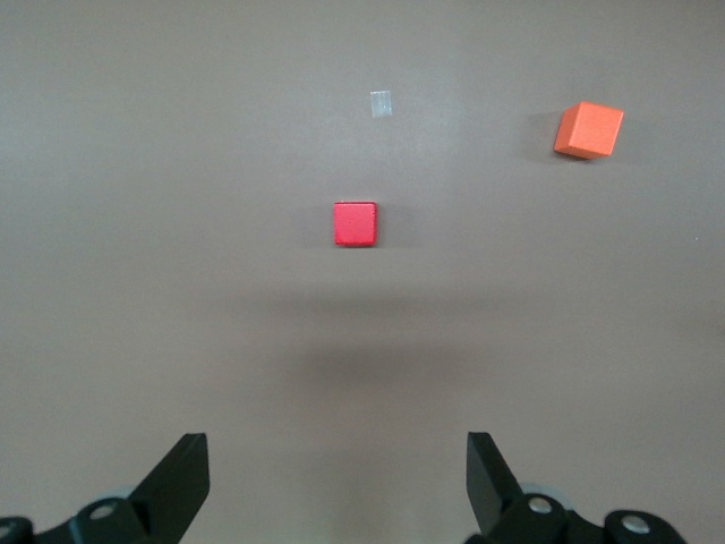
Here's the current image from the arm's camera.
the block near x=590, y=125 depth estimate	49.0 cm
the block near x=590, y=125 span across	6.2 cm
